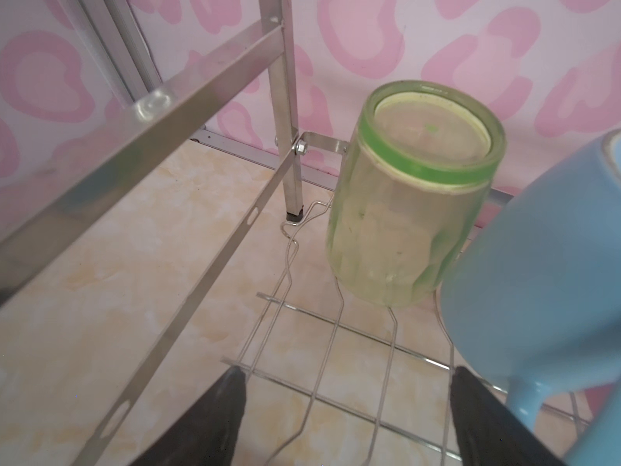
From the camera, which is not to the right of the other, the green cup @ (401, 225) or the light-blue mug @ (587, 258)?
the green cup
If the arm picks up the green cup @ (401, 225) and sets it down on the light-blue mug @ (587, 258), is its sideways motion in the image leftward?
no
